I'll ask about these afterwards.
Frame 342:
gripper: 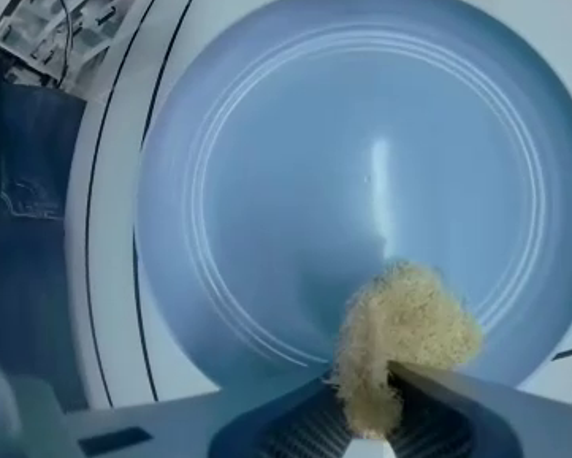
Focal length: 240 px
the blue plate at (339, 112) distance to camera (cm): 13.4
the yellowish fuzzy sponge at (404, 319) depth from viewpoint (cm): 9.5
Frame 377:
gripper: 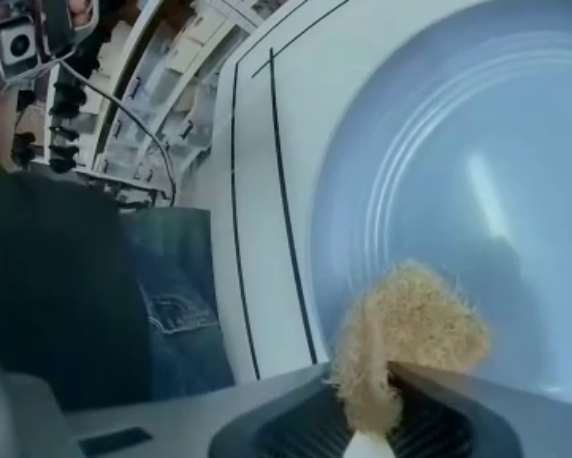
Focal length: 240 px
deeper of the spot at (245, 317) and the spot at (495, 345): spot at (245, 317)
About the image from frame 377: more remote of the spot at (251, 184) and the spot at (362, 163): spot at (251, 184)
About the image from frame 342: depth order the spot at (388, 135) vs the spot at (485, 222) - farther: spot at (388, 135)
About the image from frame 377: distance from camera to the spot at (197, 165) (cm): 256.7
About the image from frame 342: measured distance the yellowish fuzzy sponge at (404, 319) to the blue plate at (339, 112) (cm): 12.0
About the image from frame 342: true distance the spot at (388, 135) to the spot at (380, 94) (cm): 2.8
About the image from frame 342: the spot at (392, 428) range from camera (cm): 7.3
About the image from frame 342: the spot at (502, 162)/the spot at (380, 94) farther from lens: spot at (380, 94)
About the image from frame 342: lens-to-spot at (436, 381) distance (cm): 5.7
